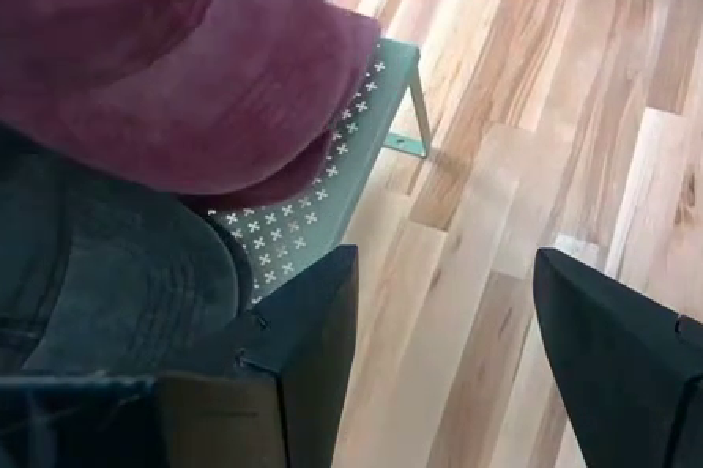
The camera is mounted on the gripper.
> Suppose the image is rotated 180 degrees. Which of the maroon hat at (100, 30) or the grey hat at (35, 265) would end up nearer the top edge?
the grey hat
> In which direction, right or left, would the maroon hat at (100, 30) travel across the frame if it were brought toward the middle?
right
